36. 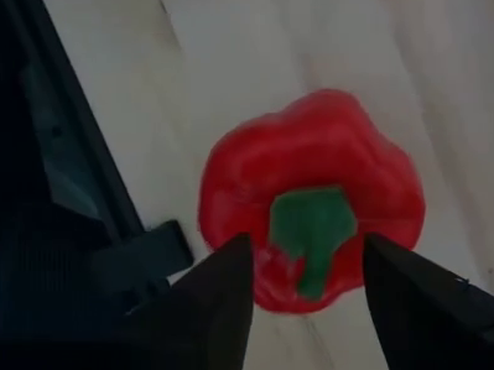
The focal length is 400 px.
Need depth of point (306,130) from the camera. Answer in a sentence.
It's about 0.112m away.
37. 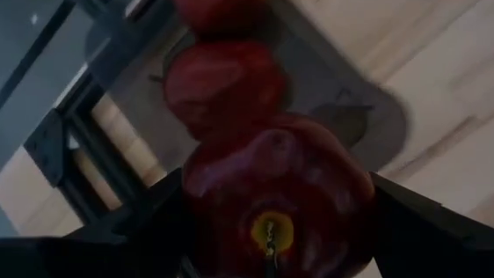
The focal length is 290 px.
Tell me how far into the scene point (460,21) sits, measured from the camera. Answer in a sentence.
Its depth is about 0.201m.
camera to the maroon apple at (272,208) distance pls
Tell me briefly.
Looks like 0.073m.
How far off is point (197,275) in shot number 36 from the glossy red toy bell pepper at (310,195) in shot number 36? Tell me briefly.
~0.047m
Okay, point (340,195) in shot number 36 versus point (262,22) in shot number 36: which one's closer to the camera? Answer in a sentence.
Point (340,195) in shot number 36 is closer.
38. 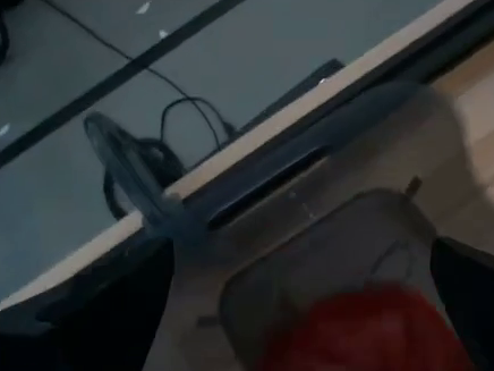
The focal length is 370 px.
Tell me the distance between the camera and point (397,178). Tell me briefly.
Somewhere near 0.191m.
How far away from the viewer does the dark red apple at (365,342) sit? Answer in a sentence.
I'd estimate 0.131m.
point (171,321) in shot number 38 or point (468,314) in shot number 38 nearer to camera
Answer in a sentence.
The closer one is point (468,314) in shot number 38.
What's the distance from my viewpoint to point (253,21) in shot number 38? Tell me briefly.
1.346m.
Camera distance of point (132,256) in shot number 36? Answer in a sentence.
It's about 0.209m away.
